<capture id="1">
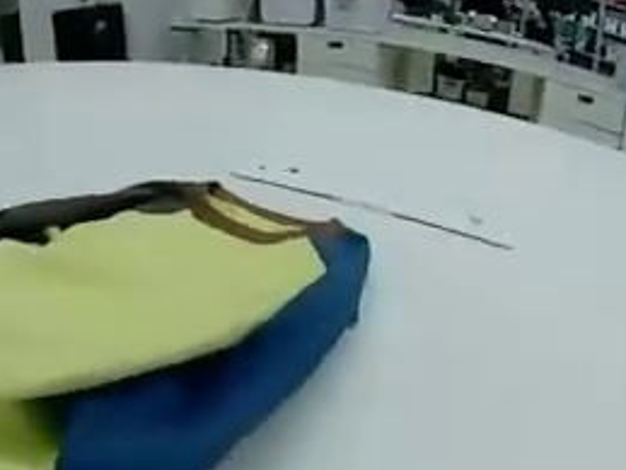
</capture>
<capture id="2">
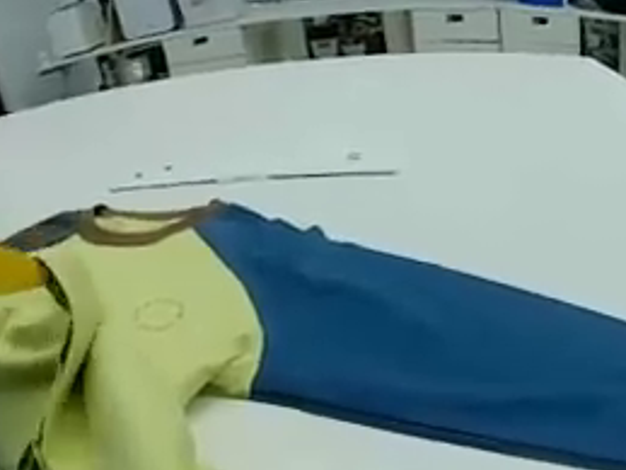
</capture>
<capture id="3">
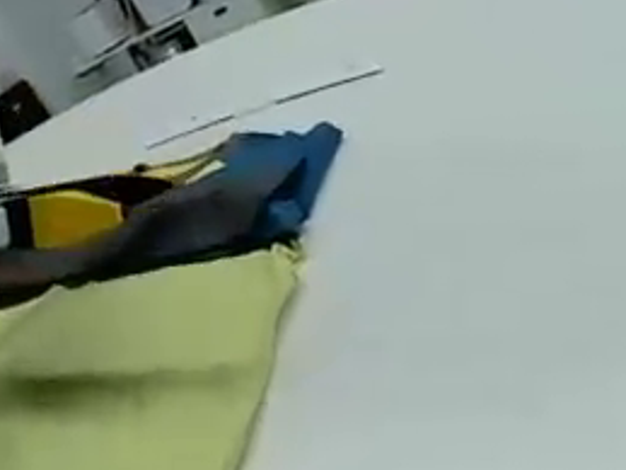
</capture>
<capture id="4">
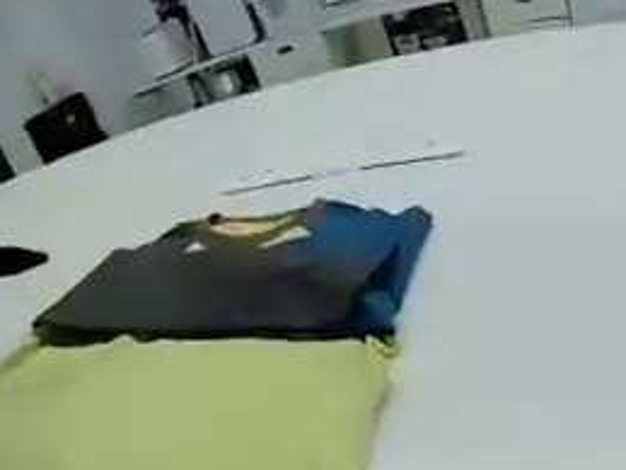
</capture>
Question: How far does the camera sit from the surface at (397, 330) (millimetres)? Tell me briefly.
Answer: Around 300 millimetres.

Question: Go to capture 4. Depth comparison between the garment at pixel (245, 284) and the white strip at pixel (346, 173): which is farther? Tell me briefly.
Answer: I'd go with the white strip.

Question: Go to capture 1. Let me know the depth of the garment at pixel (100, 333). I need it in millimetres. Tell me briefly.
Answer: The garment at pixel (100, 333) sits about 235 millimetres away.

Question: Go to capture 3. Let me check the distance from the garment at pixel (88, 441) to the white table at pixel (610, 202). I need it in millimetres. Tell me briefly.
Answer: Estimated: 290 millimetres.

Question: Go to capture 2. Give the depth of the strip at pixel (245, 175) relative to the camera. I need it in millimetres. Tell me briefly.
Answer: It's roughly 491 millimetres from the lens.

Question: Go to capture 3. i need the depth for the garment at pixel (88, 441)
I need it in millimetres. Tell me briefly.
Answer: Approximately 216 millimetres.

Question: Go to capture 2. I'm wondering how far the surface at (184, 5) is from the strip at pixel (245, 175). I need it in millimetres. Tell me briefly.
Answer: I get 2043 millimetres.

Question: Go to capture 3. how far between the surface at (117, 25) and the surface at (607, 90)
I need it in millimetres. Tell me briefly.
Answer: Just about 2532 millimetres.

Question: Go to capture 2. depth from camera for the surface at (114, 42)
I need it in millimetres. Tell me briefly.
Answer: I'd estimate 2336 millimetres.

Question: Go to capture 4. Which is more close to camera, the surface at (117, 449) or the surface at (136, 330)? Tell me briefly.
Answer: The surface at (117, 449) is closer.

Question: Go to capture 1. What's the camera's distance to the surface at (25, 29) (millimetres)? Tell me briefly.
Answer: Its depth is about 2636 millimetres.

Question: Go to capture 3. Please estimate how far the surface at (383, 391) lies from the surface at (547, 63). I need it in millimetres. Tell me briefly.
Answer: I get 333 millimetres.

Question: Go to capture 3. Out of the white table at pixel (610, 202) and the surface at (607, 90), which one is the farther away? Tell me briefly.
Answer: Farther: the surface at (607, 90)

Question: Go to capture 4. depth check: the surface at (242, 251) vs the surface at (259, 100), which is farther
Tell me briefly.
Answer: Probably the surface at (259, 100).

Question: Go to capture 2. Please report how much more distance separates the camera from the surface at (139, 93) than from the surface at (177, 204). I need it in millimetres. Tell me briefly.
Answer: The surface at (139, 93) is 537 millimetres farther back.

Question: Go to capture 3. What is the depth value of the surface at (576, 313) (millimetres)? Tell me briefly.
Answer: The camera is 190 millimetres from the surface at (576, 313).

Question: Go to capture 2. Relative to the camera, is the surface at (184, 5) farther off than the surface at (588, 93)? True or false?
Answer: true

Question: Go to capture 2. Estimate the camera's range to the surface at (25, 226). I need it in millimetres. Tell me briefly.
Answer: About 461 millimetres.

